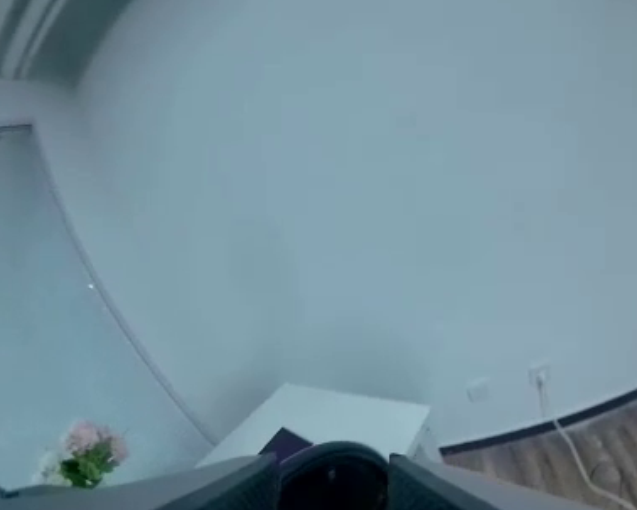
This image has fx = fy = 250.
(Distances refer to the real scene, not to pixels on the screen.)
(1) Could you work out the distance between point <422, 125> and point <366, 406>? No need to be exact. Answer in a sentence.
Solution: Measured in 3D, the distance from point <422, 125> to point <366, 406> is 79 cm.
(2) how far point <427, 207> from point <457, 438>
No need to be exact. Answer in a sentence.
Solution: Point <427, 207> and point <457, 438> sit about 101 cm from each other.
(3) Please tell me the depth of point <427, 207> as seen from the camera. No need to be exact. Answer in a sentence.
Solution: As far as I can tell, point <427, 207> is 75 cm from the camera.
(4) What's the camera-distance offset of point <457, 438> beyond point <366, 406>? No need to be exact. Answer in a sentence.
Solution: The depth offset of point <457, 438> relative to point <366, 406> is 32 cm.
(5) Please report the distance between the lens and point <243, 297>. No need to be exact. Answer in a sentence.
Solution: The depth of point <243, 297> is 101 cm.
(6) depth of point <469, 396>
No need to be exact. Answer in a sentence.
Solution: In this image, the depth of point <469, 396> is roughly 81 cm.
(7) Estimate the real-world distance between point <196, 302> and point <469, 396>. No need to be exact. Answer in a sentence.
Solution: Point <196, 302> and point <469, 396> are 125 cm apart.
(8) In this picture, how far from the camera is point <422, 125>? No need to be exact. Answer in a sentence.
Solution: The depth of point <422, 125> is 70 cm.
